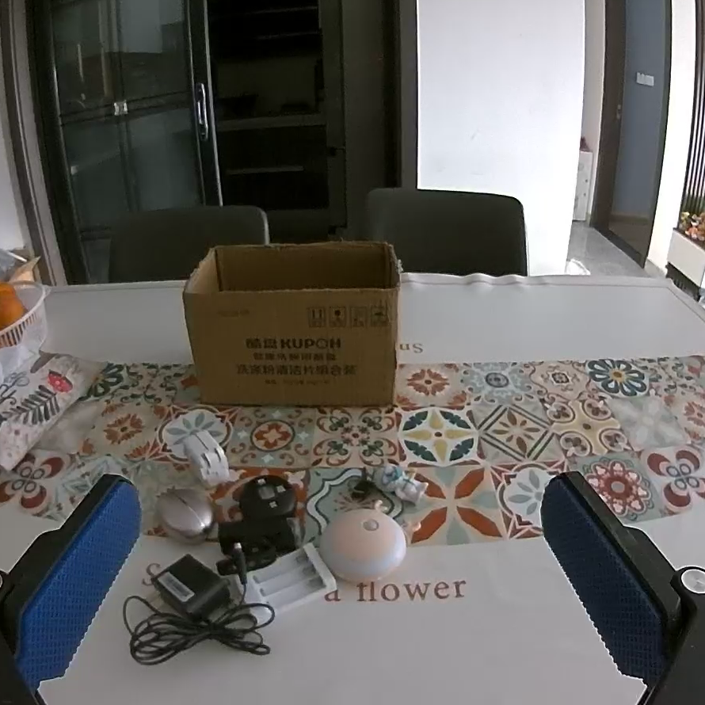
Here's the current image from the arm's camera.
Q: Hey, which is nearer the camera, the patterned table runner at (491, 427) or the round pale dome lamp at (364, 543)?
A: the round pale dome lamp
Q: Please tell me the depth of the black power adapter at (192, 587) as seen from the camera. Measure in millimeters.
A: 336 millimeters
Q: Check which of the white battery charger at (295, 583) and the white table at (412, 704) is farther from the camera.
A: the white battery charger
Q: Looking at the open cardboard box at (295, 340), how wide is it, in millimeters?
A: 234 millimeters
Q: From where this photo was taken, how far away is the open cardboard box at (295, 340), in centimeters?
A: 53.2 centimeters
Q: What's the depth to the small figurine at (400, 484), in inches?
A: 17.6 inches
